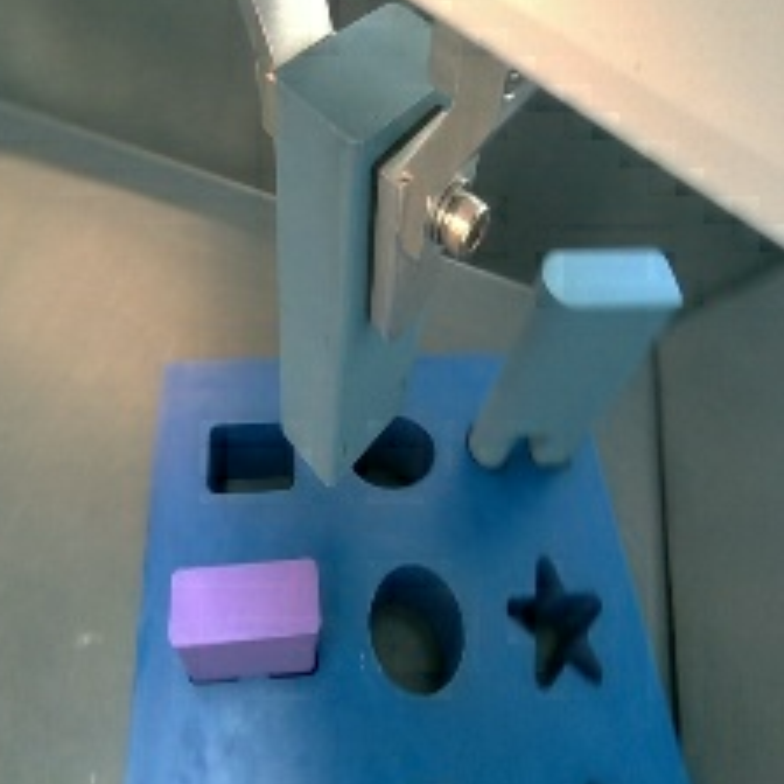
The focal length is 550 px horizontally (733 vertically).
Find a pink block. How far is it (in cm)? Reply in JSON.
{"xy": [243, 621], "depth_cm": 19.2}
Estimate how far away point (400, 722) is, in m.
0.228
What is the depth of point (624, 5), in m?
0.063
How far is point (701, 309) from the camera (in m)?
0.364
